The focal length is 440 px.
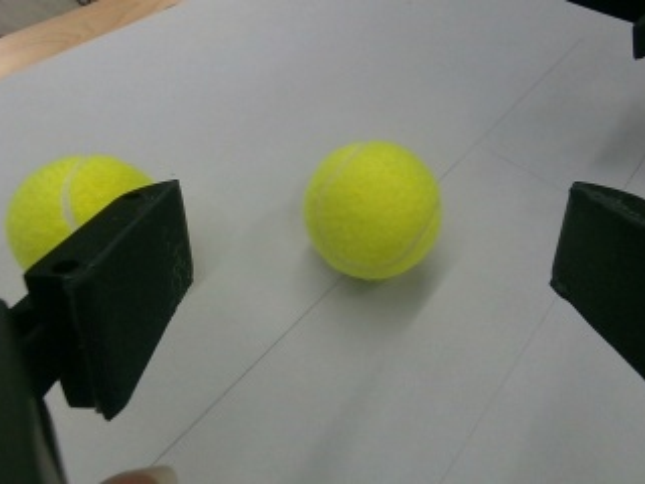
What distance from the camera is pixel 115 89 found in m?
0.326

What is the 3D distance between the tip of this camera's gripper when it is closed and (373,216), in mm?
78

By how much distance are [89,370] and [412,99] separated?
299 mm

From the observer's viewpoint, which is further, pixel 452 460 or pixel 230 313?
pixel 230 313

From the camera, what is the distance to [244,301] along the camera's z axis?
0.222 m

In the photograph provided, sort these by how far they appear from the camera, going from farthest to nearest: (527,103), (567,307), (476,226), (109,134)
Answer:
(527,103) > (109,134) > (476,226) > (567,307)

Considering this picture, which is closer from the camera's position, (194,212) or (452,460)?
(452,460)

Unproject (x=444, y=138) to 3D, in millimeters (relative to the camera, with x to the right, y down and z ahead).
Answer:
(84, -71, 297)

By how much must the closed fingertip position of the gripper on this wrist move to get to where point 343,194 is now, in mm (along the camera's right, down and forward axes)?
(-1, -16, 79)

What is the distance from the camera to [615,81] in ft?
1.118

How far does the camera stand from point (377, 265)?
194 mm

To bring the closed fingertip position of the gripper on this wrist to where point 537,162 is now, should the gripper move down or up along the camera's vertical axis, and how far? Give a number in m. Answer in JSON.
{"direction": "up", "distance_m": 0.048}

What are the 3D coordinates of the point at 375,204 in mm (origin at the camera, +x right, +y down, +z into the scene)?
(23, -16, 183)

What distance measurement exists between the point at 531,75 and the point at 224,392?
0.327 m

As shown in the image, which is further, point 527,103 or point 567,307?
point 527,103

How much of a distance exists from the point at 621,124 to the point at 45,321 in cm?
36.9

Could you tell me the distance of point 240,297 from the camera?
223 millimetres

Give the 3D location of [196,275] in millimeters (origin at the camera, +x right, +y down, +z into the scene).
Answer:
(-65, 17, 231)

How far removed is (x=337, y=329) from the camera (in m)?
0.213

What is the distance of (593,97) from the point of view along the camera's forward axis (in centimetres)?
32.7

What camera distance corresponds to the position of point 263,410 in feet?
0.625

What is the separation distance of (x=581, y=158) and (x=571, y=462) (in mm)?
199

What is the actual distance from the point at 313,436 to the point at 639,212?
0.152 meters

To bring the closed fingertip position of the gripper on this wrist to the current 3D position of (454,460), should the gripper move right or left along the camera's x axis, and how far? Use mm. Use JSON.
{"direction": "right", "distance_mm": 45}

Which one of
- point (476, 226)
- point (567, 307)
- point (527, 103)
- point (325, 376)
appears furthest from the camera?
point (527, 103)

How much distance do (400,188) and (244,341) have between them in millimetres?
102

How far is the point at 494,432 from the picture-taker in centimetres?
18.4
